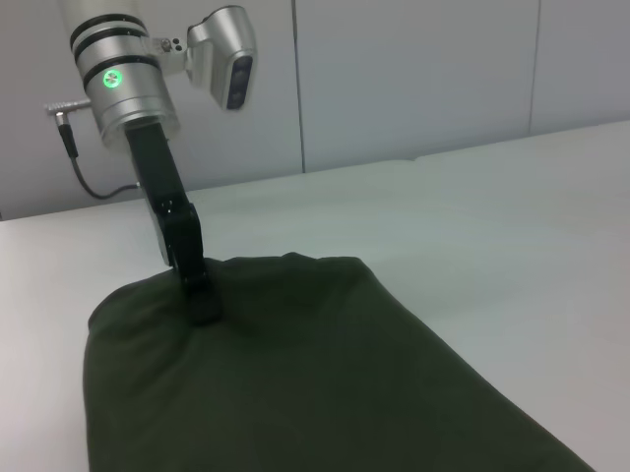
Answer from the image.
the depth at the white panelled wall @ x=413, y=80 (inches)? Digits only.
34.2

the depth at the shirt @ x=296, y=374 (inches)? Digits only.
15.2

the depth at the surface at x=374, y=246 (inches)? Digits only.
23.0

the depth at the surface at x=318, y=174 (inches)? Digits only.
32.6

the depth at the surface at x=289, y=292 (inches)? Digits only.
18.9

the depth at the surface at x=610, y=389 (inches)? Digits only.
14.1

